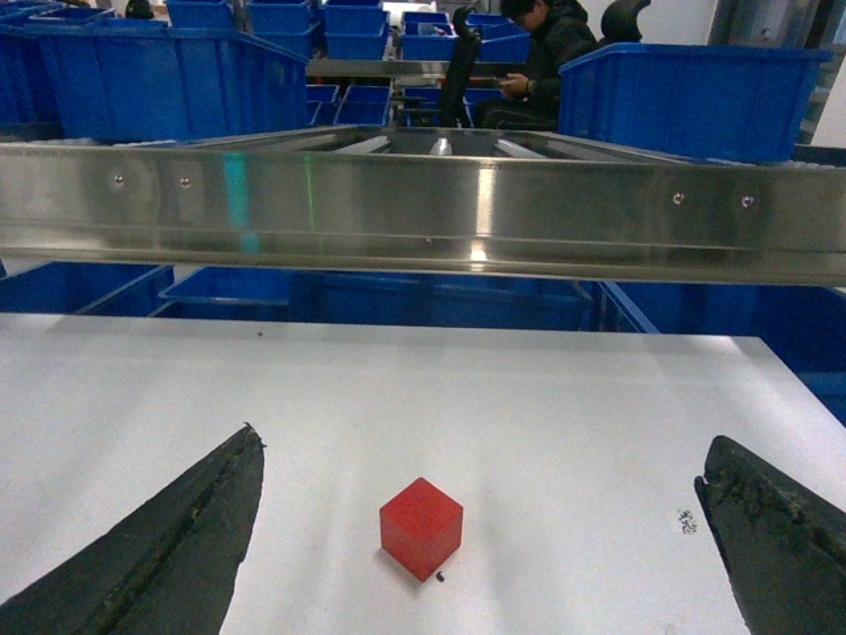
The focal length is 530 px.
How far does the magnetic block sit to either side of the jaws? Answer: Left by 17 mm.
In the camera's picture, would you move the gripper up or down to point at the magnetic block? Answer: Down.
Along the direction of approach, how far does the magnetic block lie ahead of the tips? Answer: 120 mm.
